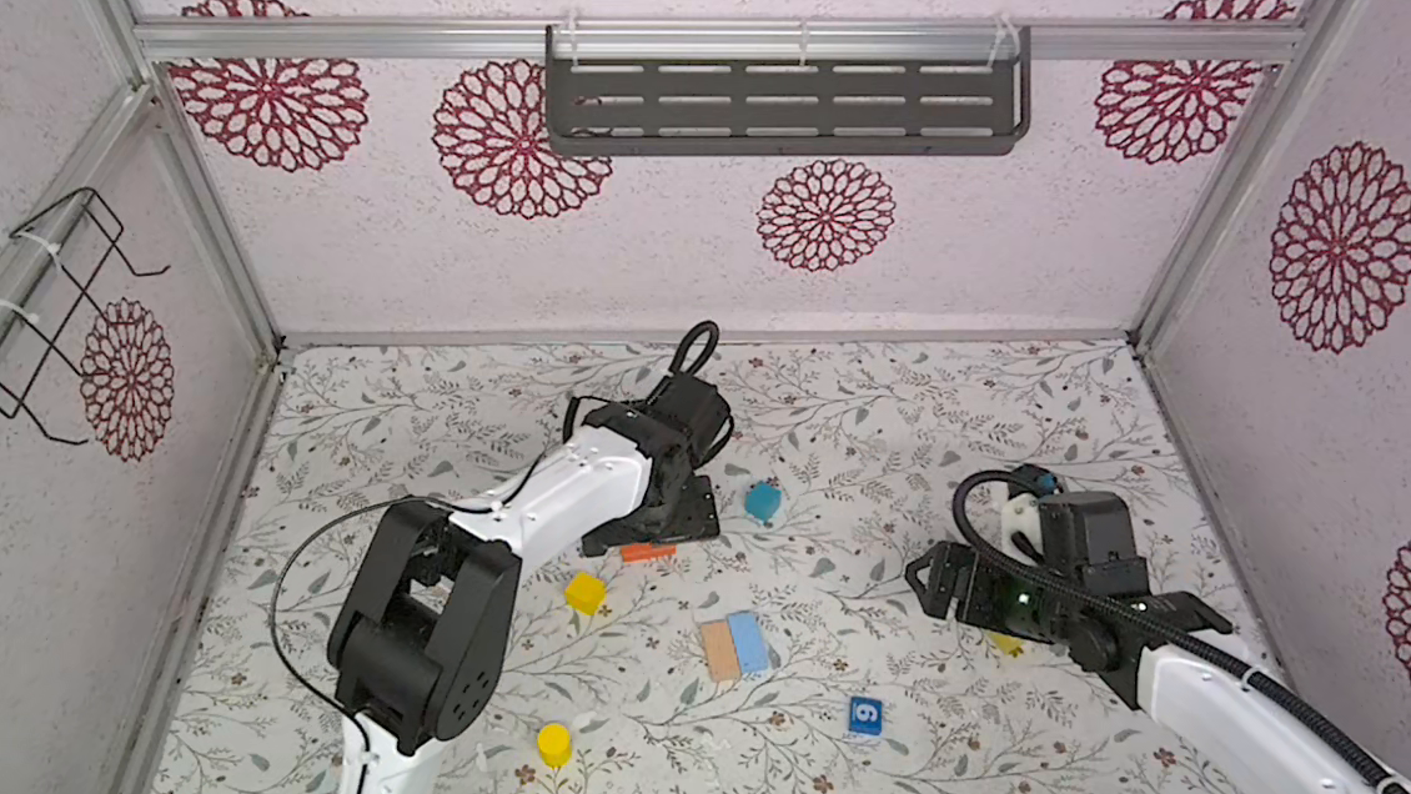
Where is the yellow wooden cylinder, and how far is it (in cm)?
(553, 744), 86.8 cm
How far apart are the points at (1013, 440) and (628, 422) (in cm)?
60.6
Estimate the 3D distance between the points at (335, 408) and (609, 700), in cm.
52.6
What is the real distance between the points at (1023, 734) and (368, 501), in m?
0.746
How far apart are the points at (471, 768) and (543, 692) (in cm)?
9.8
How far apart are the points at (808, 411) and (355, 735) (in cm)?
72.9
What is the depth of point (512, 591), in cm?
55.9
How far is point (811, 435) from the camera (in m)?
1.143
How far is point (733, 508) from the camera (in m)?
1.070
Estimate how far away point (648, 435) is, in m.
0.727
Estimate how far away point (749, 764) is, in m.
0.883
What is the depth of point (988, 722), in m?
0.910
